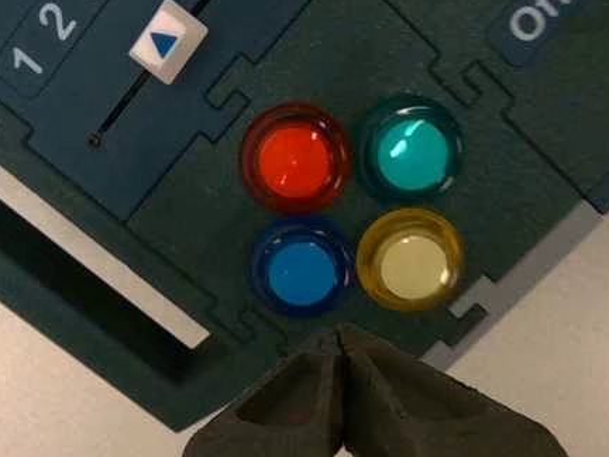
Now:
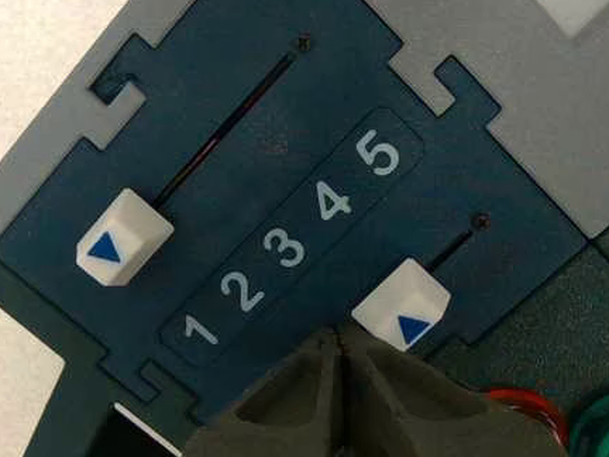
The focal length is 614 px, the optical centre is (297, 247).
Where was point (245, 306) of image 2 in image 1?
[62, 36]
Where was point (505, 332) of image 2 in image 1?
[283, 48]
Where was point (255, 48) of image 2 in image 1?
out of view
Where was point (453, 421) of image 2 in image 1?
on the gripper
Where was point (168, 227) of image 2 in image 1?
out of view
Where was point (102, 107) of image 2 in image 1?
out of view
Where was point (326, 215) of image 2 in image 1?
out of view
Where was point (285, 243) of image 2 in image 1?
out of view
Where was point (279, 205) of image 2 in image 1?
out of view
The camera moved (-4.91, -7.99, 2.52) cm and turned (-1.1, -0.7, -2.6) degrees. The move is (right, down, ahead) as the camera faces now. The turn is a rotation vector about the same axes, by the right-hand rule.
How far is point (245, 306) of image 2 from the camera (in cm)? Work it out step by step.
In image 1: (62, 36)
Lens distortion: small
With the camera's turn undone = (62, 36) rotated by (1.1, 0.7, 2.6) degrees = (79, 13)
Parallax in y = 13 - 306 = -293 px
Pixels from centre = 13 - 247 = -234 px
Depth = (focal length * move down - pixels from centre * move ahead) / parallax = (614 * (-7.99) - (-234) * 2.52) / (-293) = (-4905.86 - (-589.68)) / (-293) = -4316.18 / (-293) = 14.7 cm
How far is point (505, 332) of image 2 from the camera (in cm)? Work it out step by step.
In image 1: (283, 48)
Lens distortion: small
With the camera's turn undone = (283, 48) rotated by (1.1, 0.7, 2.6) degrees = (300, 35)
Parallax in y = 35 - 332 = -297 px
Pixels from centre = 35 - 247 = -212 px
Depth = (focal length * move down - pixels from centre * move ahead) / parallax = (614 * (-7.99) - (-212) * 2.52) / (-297) = (-4905.86 - (-534.24)) / (-297) = -4371.62 / (-297) = 14.7 cm
